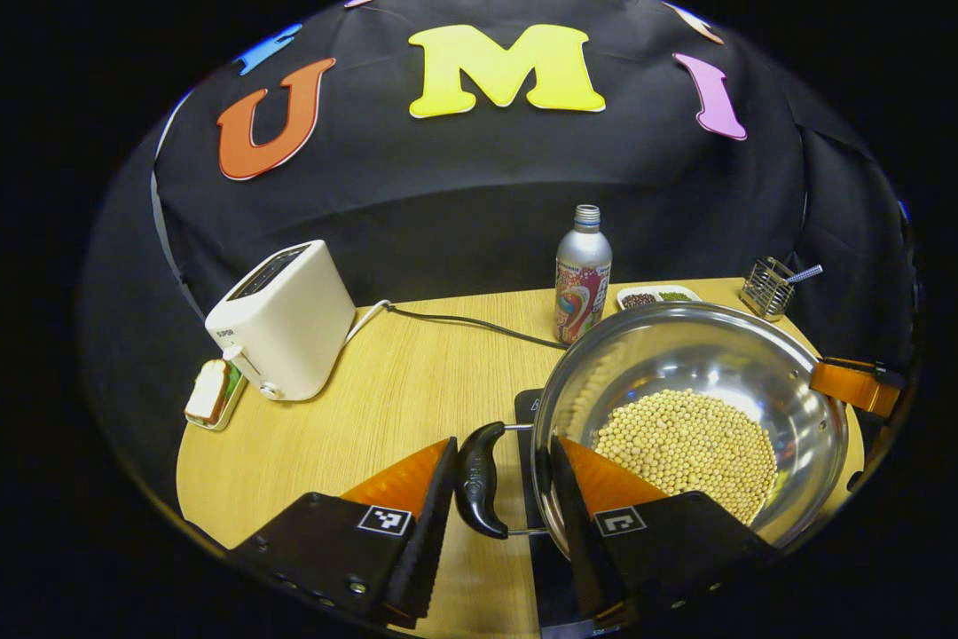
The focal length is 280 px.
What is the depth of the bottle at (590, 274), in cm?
29.1
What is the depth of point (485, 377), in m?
0.319
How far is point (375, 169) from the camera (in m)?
0.381
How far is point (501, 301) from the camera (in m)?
0.437
